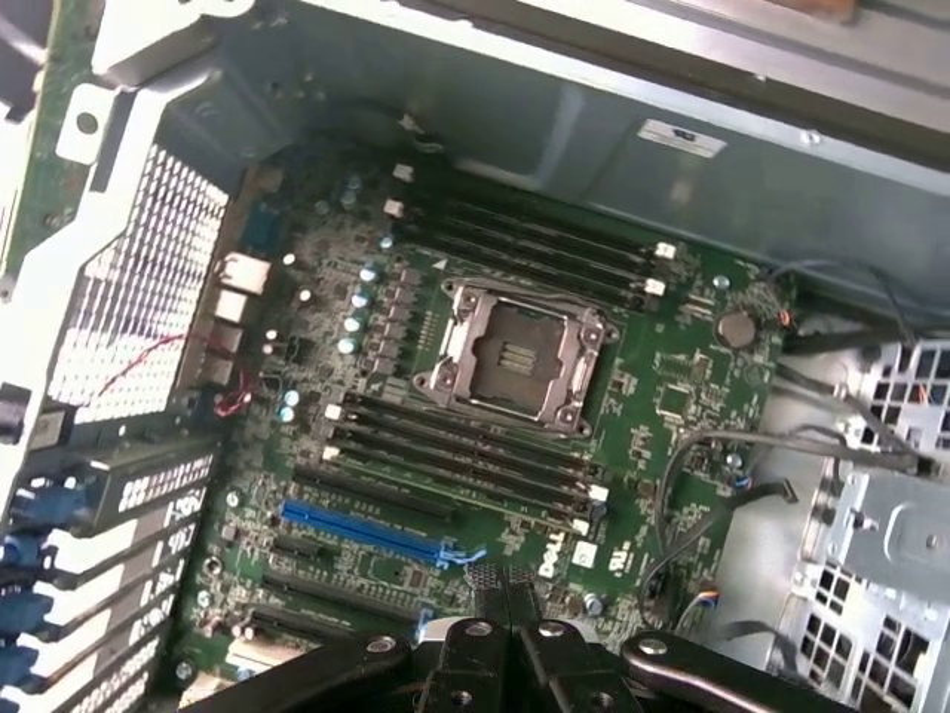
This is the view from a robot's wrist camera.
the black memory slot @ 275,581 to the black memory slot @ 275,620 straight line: 21 millimeters
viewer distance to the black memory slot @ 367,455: 325 millimeters
